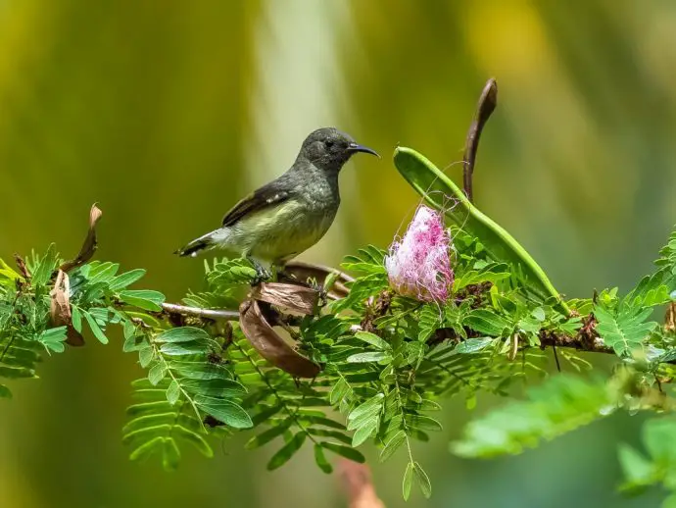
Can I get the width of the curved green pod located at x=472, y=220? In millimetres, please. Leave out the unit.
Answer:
11
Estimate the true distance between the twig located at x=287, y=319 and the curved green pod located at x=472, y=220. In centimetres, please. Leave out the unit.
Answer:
9.4
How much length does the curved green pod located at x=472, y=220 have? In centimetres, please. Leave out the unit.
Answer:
10.5
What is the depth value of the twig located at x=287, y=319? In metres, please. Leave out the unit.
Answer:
0.526
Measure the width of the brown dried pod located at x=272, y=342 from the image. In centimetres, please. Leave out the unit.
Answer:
1.1
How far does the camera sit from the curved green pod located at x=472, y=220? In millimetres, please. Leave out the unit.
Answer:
531
